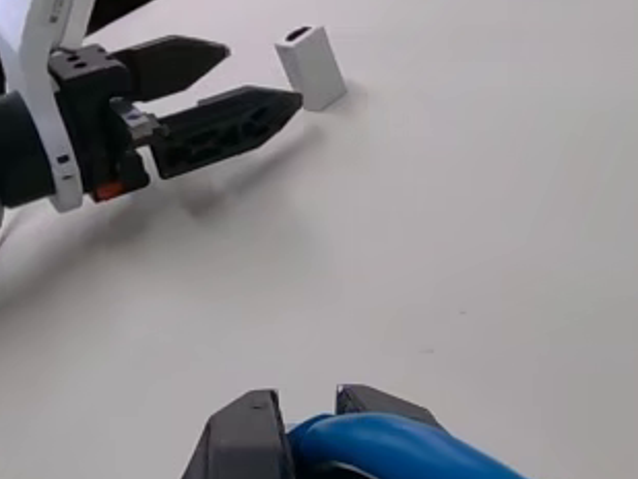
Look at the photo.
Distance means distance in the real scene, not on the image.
The segment joining point x=426, y=337 and point x=465, y=265 has a length of 3.2 cm.
Between point x=52, y=188 and point x=339, y=370, the distance is 18.5 cm.
From where the picture was taken, point x=465, y=265 is about 26.3 cm away.
The estimated depth of point x=463, y=294 from the camera is 25.2 cm.
Between point x=339, y=370 and point x=71, y=139, the one that lies farther from the camera is point x=71, y=139.
Point x=426, y=337 sits 24.3 cm from the camera.
